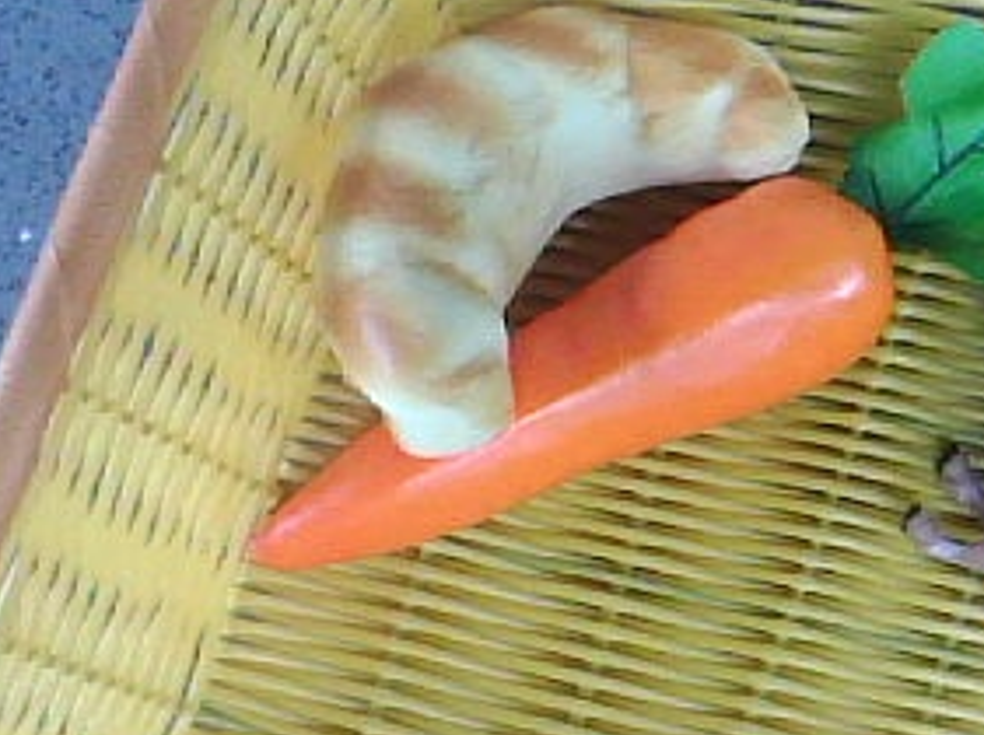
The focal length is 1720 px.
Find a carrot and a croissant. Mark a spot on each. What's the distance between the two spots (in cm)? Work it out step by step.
Carrot: pixel (768, 288), depth ≈ 33.5 cm
Croissant: pixel (544, 113), depth ≈ 34.0 cm
Difference across the image ≈ 5.6 cm
Depth difference = 34.0 - 33.5 = 0.5 cm
Straight-line distance = sqrt(difference across the image^2 + depth difference^2) = sqrt(5.6^2 + 0.5^2) = 5.6 cm
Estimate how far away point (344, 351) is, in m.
0.33
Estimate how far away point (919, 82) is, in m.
0.35
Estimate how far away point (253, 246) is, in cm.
34.7
